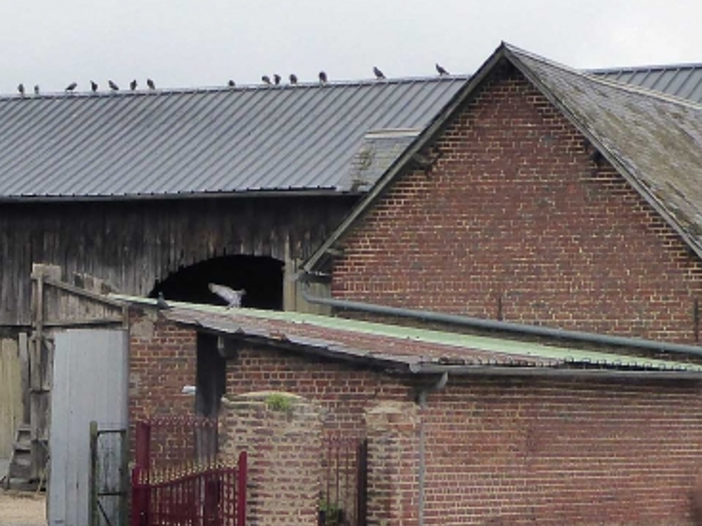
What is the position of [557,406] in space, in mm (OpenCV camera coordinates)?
(2138, 1484, 20989)

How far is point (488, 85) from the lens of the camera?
25734 mm

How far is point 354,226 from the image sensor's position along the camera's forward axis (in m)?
26.6

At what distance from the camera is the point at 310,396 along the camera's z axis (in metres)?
20.1

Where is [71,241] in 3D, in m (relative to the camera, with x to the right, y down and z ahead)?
(-5.23, -0.40, 38.02)

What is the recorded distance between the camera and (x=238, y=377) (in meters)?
20.5

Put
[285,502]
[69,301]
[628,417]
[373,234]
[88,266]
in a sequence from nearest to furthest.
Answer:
[285,502], [628,417], [373,234], [69,301], [88,266]

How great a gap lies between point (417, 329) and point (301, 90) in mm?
16094

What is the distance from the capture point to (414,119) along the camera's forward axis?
38.5 m

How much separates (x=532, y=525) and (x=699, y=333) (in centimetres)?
437

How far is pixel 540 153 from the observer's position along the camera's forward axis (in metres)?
25.1

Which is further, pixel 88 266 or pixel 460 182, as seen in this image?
pixel 88 266

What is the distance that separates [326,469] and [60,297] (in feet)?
47.6

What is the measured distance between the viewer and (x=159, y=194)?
121 ft

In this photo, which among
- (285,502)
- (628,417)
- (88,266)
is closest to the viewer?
(285,502)

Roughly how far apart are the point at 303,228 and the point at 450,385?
56.0 feet

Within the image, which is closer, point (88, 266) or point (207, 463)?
point (207, 463)

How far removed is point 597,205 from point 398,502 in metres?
6.92

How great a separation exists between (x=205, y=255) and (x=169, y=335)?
45.9ft

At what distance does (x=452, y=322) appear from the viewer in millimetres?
25685

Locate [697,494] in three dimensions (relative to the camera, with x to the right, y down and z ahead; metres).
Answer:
(4.03, 2.70, 23.64)

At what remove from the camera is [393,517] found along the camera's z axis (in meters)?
18.9

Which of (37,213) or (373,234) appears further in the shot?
(37,213)
